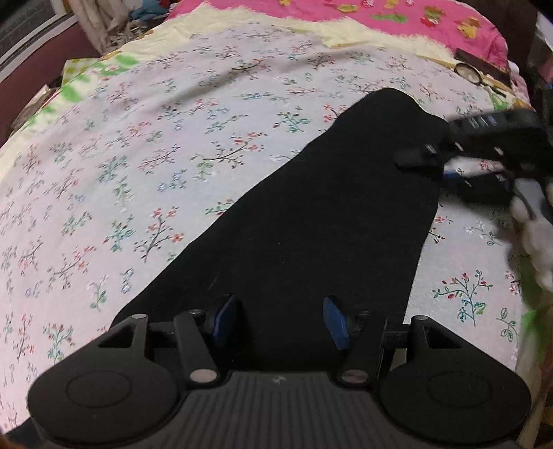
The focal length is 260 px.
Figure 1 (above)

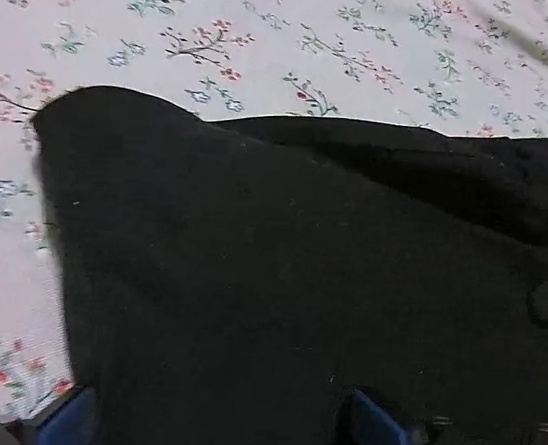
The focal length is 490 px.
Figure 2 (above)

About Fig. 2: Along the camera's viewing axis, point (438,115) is 323 millimeters out.
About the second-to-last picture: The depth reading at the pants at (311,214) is 191 millimeters.
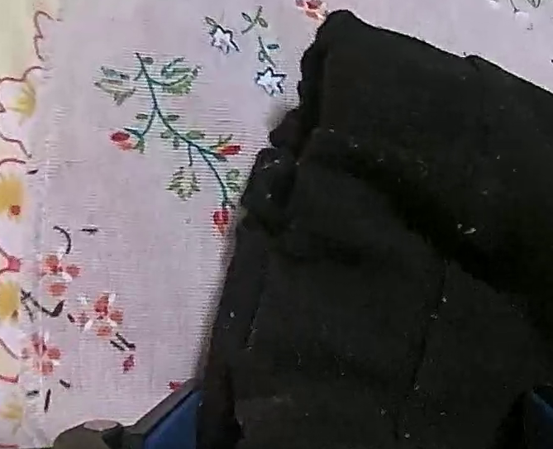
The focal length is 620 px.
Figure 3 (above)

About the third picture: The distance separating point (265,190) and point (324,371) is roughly 44 millimeters.
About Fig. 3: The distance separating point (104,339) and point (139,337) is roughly 8 millimeters.
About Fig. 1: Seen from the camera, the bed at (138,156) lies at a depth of 274 millimeters.
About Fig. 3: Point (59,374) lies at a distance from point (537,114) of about 135 millimeters.
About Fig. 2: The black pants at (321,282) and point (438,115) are 218 millimeters apart.
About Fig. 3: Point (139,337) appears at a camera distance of 134 millimeters.
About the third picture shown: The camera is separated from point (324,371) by 128 millimeters.
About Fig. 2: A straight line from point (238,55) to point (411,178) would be 134 millimeters long.
